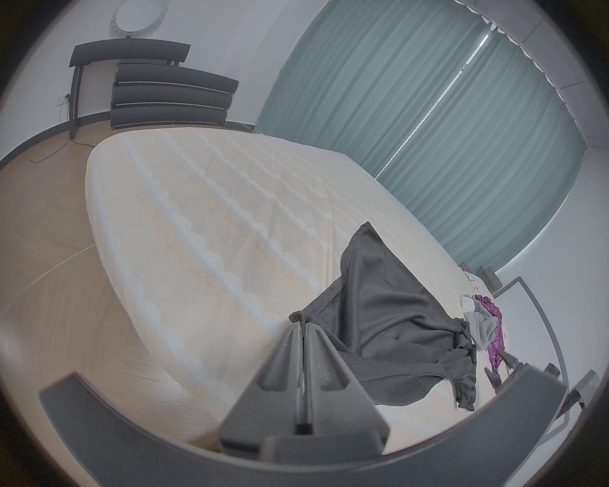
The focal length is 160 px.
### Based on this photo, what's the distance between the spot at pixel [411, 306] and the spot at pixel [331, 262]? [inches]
8.0 in.

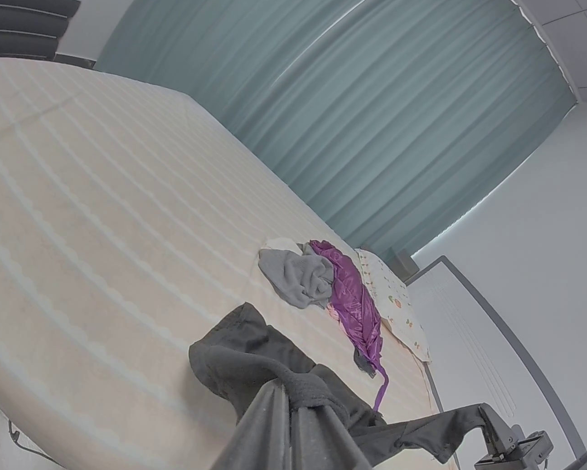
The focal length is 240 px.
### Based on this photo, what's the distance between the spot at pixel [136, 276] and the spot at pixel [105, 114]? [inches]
21.3 in.

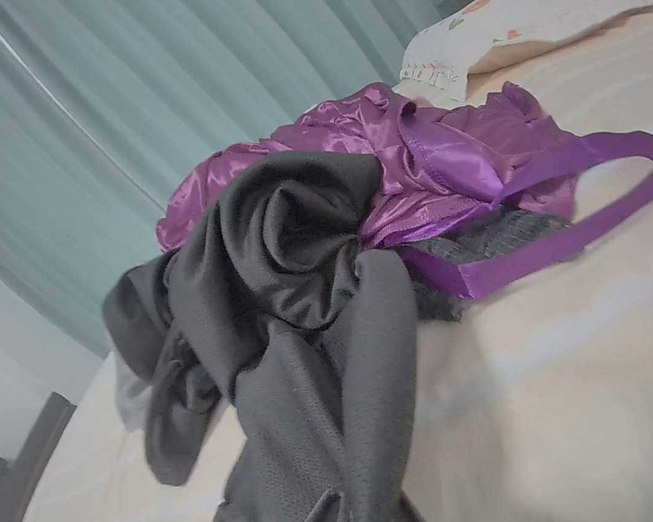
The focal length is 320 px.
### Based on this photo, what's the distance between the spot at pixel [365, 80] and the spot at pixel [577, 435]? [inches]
55.8 in.

